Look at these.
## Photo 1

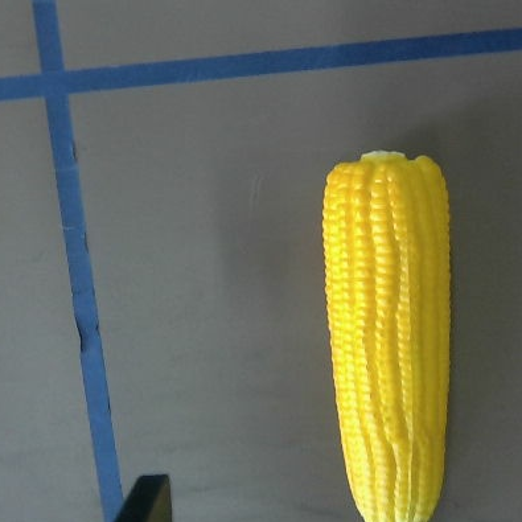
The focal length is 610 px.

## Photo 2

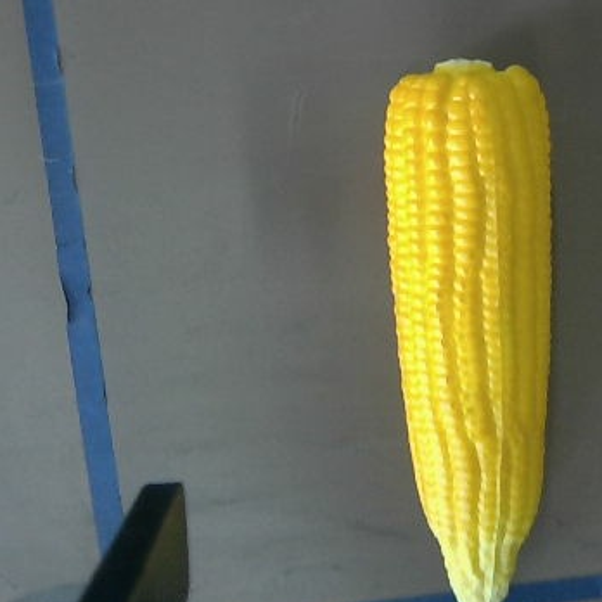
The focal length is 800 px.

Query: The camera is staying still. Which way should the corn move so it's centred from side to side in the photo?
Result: left
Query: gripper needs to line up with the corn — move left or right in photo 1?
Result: right
